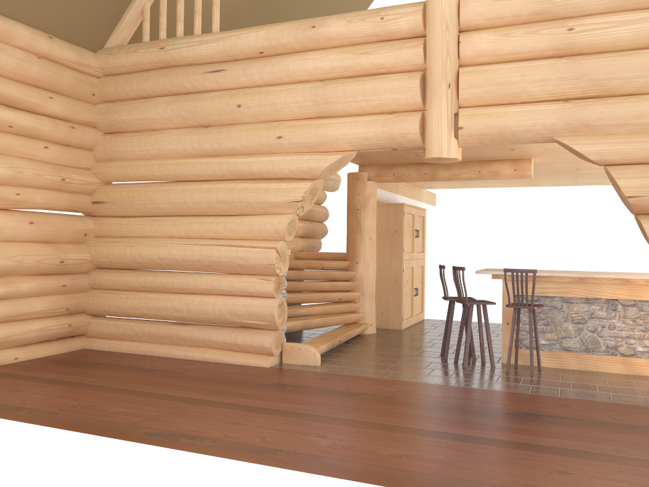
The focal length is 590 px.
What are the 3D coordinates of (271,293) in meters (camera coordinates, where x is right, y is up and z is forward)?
(-0.69, -0.64, 7.63)

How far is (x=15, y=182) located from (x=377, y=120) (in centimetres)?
471

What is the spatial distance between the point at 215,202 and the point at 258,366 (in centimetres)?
227

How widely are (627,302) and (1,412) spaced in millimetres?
7203

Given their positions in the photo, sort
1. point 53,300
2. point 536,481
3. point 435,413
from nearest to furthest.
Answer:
point 536,481
point 435,413
point 53,300

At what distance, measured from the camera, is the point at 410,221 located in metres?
11.8

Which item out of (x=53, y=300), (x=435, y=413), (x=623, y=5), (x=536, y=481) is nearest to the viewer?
(x=536, y=481)

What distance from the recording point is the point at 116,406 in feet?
18.7

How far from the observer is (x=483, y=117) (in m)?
6.62

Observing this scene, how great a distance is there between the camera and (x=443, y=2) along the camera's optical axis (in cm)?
673

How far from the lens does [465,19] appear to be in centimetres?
678

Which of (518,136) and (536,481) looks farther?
(518,136)

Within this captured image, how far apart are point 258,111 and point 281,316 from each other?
2697 millimetres

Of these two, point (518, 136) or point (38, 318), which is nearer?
point (518, 136)

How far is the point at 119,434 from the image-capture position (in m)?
4.87

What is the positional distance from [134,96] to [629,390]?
7.58 meters

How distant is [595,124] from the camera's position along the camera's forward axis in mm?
6198

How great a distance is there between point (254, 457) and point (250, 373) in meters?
2.87

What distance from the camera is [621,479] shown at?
4080 mm

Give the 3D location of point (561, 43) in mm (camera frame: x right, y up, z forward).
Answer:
(2570, 2161, 6395)

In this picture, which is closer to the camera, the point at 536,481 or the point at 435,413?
the point at 536,481

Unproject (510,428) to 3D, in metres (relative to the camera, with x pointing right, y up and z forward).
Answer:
(1.63, -1.61, 5.19)

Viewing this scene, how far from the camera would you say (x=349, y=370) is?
748 centimetres
